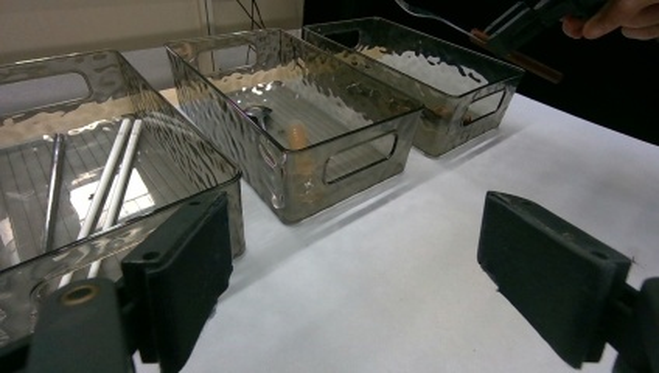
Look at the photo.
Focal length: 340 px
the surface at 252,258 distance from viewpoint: 10 in
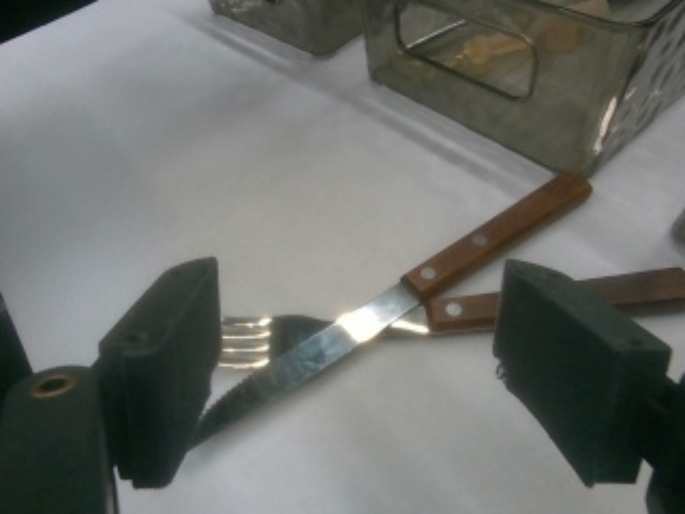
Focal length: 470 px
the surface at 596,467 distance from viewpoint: 3 in
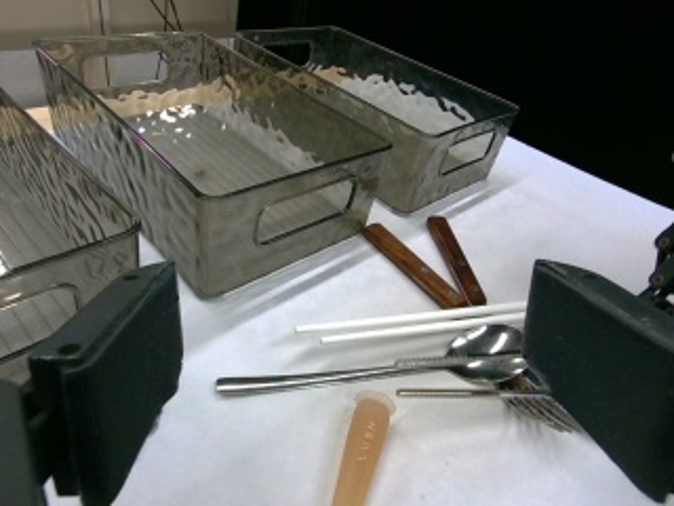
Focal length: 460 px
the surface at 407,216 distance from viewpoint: 16 in
